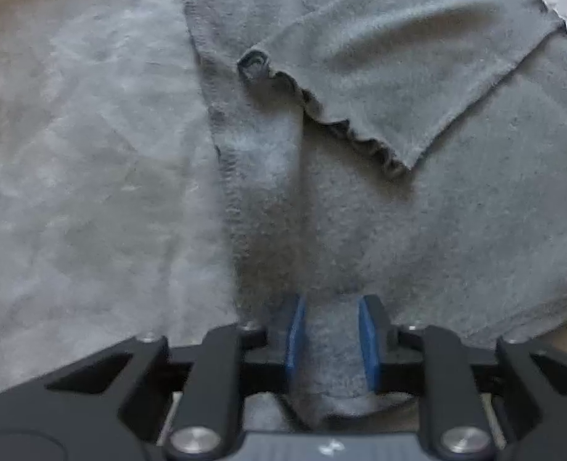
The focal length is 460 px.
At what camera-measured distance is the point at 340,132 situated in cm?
21.0

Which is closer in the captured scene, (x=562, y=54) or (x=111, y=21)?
(x=111, y=21)

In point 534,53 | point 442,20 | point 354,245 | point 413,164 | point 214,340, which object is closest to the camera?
point 214,340

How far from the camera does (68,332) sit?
0.139 metres

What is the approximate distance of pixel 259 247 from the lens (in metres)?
0.172

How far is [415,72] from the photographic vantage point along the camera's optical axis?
25.0 cm

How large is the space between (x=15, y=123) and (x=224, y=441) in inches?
6.53

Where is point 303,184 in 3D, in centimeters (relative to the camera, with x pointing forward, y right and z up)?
(19.3, 0.8, 1.9)

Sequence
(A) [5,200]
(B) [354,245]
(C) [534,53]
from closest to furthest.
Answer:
(A) [5,200] → (B) [354,245] → (C) [534,53]

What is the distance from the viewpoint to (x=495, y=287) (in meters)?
0.196

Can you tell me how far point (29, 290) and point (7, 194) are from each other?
0.040 meters

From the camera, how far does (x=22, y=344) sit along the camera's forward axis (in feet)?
0.431

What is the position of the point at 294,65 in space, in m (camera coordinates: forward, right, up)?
(0.221, 0.004, 0.082)

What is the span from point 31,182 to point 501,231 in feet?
0.701

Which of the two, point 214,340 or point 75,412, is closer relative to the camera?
point 75,412

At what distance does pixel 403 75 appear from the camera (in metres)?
0.245

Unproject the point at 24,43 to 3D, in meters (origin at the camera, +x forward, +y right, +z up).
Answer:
(0.185, -0.128, 0.087)

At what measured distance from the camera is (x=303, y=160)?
199 mm

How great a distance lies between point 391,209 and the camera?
0.200 m

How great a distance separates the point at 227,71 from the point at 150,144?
56mm

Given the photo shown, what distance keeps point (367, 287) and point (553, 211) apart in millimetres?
135

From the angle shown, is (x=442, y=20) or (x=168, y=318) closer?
(x=168, y=318)

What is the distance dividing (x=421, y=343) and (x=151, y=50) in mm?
180
